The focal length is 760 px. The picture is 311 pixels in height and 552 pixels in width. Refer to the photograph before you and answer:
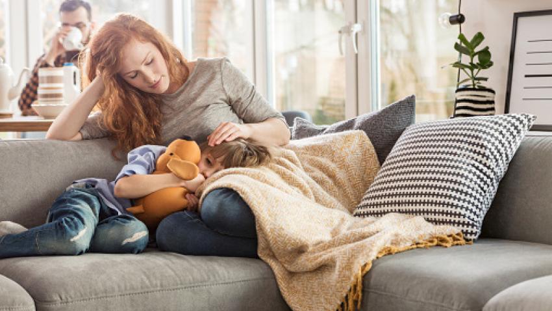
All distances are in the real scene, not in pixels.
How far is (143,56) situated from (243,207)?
0.74 meters

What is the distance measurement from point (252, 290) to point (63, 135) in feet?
3.22

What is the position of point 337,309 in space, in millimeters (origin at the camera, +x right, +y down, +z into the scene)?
(148, 371, 1844)

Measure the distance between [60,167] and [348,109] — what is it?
6.33 feet

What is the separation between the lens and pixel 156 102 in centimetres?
263

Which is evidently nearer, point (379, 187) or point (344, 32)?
point (379, 187)

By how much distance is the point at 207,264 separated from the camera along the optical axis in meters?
1.92

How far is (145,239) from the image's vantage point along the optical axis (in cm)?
209

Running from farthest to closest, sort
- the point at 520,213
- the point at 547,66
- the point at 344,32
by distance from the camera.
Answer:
1. the point at 344,32
2. the point at 547,66
3. the point at 520,213

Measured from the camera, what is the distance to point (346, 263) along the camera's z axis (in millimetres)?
1846

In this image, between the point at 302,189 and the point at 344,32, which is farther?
the point at 344,32

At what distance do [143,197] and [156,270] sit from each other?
47 centimetres

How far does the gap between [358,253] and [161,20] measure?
4.41 metres

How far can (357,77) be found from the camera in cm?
400

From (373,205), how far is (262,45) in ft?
9.99

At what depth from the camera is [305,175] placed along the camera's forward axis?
7.77 feet

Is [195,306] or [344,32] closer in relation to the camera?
[195,306]

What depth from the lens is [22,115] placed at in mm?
3881

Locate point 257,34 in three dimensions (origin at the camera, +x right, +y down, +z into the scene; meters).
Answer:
(-0.13, -0.82, 5.16)

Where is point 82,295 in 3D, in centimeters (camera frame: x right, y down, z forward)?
(-43, 31, 171)

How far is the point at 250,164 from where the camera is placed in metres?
2.33

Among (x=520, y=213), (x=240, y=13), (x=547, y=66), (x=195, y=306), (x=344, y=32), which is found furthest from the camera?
(x=240, y=13)

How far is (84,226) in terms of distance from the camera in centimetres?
203
